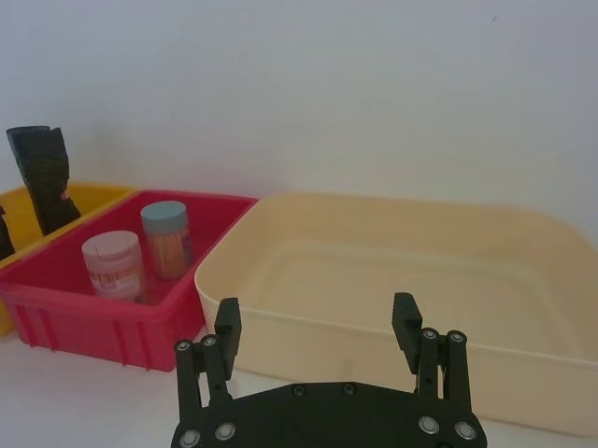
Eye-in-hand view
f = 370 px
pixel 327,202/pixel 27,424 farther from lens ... Pixel 327,202
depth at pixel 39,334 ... 32.9 cm
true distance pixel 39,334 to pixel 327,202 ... 33.8 cm
